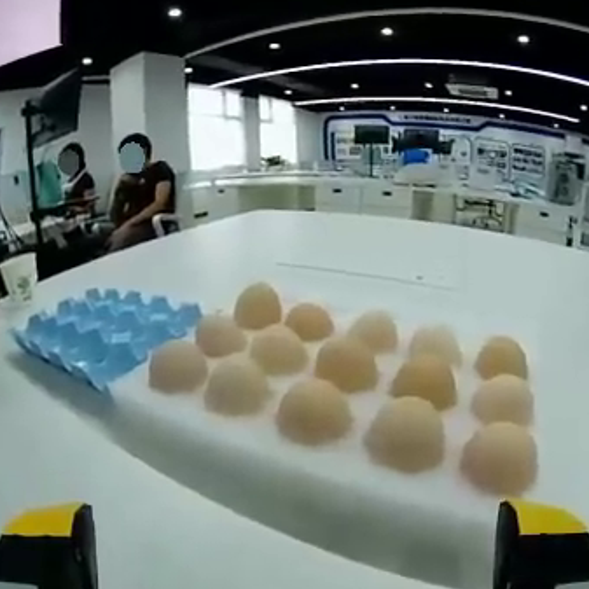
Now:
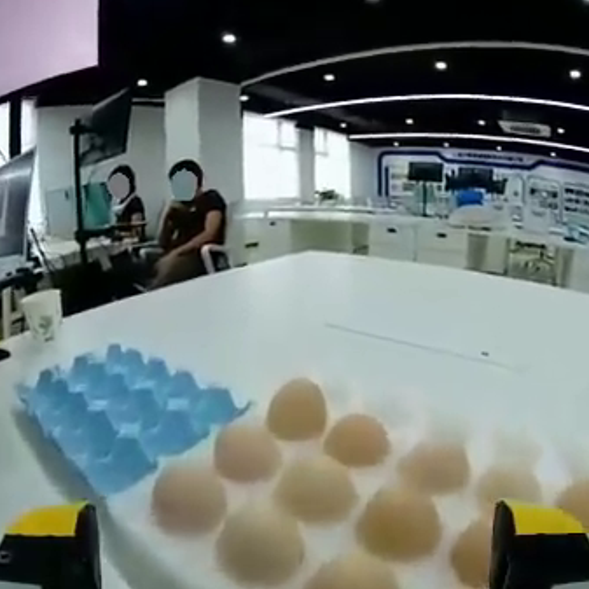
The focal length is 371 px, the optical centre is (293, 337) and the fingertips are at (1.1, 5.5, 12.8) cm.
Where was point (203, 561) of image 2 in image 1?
[195, 407]
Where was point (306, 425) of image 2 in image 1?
[266, 318]
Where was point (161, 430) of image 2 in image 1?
[146, 338]
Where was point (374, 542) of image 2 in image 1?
[329, 383]
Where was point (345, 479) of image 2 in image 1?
[301, 348]
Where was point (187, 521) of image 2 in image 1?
[179, 383]
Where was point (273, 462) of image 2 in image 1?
[241, 341]
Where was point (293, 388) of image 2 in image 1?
[252, 291]
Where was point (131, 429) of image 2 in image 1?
[122, 337]
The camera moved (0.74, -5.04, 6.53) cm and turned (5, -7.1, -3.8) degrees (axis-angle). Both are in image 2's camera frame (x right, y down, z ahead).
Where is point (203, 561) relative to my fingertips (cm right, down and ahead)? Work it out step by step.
Match in image 1: (195, 407)
Lens distortion: too large to triangulate
Depth by eye: about 15.3 cm
Right of the camera: about -4.4 cm
Down from the camera: about 10.9 cm
Offset = (right, down, depth) - fingertips = (-4.4, 10.9, 15.3) - (1.1, 5.5, 12.8) = (-5.5, 5.4, 2.5) cm
Between the fingers? no
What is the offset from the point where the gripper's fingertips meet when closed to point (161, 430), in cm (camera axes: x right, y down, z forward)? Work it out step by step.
Match in image 1: (146, 338)
Lens distortion: too large to triangulate
Depth by eye: about 25.8 cm
Right of the camera: about -9.8 cm
Down from the camera: about 6.9 cm
Offset = (right, down, depth) - fingertips = (-9.8, 6.9, 25.8) - (1.1, 5.5, 12.8) = (-10.9, 1.4, 13.0) cm
Between the fingers? no
